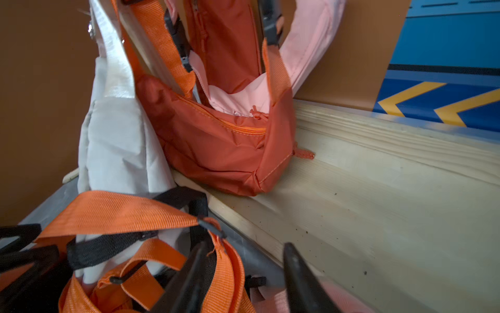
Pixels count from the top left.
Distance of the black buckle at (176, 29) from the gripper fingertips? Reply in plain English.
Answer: 233 millimeters in a straight line.
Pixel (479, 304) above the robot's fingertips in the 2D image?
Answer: No.
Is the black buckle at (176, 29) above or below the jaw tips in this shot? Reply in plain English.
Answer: In the shot, the black buckle at (176, 29) is above the jaw tips.
